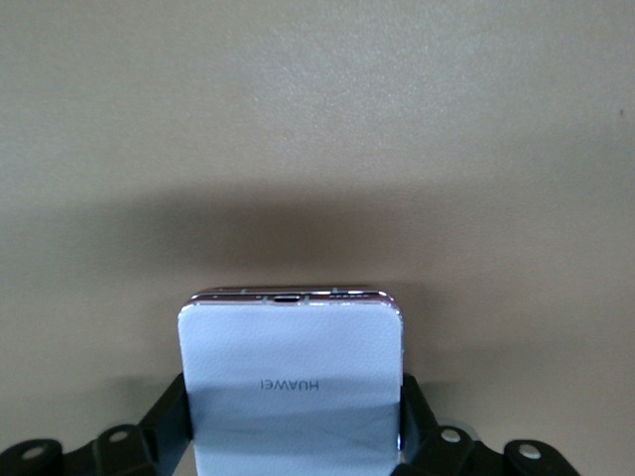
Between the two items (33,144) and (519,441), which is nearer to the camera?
(519,441)

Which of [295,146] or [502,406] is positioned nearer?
[295,146]

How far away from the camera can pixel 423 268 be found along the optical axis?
13.3cm

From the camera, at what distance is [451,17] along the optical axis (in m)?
0.113

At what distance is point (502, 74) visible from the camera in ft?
0.385

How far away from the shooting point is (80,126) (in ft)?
0.399

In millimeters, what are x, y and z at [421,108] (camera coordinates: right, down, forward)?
(31, -42, 120)

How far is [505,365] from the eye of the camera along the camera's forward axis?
14.3 cm

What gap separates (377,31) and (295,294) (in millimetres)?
85

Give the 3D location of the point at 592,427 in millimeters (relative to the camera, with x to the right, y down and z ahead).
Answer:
(106, 73, 149)

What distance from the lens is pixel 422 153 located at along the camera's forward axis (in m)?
0.123

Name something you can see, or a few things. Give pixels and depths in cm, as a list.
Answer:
- pale lavender-white phone [294, 356]: 12.4 cm

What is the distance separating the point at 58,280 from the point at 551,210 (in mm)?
172

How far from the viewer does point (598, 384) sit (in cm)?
14.4

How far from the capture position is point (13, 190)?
12.7 centimetres

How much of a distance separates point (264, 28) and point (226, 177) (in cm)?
4.6

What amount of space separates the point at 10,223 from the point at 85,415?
0.255 feet

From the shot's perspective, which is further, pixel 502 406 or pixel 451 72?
pixel 502 406
